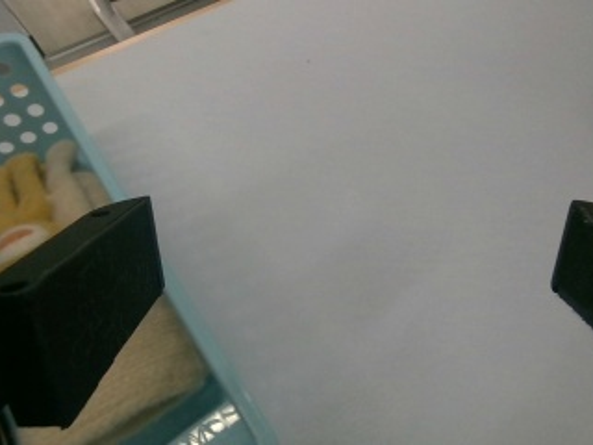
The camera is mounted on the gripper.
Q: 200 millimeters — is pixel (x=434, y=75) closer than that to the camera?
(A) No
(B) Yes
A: A
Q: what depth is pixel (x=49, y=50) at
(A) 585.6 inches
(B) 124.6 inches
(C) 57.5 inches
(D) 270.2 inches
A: C
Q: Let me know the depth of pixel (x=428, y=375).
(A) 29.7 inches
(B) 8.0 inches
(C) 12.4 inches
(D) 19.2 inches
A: B
